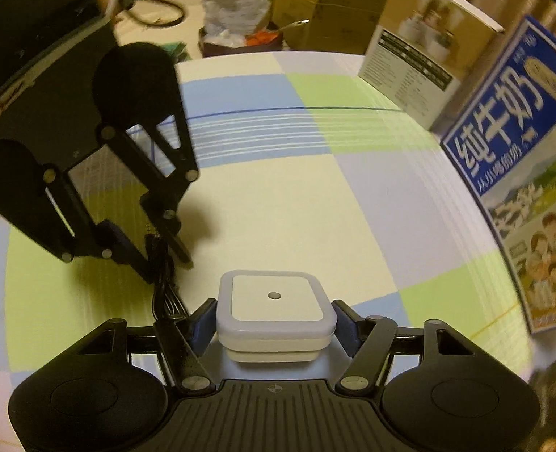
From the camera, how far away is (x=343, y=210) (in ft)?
0.713

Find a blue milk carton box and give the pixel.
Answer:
(510, 163)

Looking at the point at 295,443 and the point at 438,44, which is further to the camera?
the point at 438,44

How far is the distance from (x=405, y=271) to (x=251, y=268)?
0.124 m

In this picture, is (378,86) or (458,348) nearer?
(458,348)

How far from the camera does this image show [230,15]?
745 millimetres

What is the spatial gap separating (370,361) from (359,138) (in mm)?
247

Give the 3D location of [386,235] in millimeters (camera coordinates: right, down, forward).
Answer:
(90, 7, 214)

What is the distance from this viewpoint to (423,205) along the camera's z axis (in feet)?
0.786

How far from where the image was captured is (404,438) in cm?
3.6

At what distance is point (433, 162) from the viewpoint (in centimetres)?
27.6

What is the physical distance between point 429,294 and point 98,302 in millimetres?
252

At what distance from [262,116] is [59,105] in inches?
7.77

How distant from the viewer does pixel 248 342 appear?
0.338 ft

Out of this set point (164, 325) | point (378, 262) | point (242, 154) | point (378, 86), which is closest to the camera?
point (164, 325)

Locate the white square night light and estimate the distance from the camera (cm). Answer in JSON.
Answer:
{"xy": [275, 315], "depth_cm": 10.9}

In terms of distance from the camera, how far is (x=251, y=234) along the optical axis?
7.59 inches

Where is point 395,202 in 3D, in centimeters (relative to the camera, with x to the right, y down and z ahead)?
(10.8, -2.2, 23.3)

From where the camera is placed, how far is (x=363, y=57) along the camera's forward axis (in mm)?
374
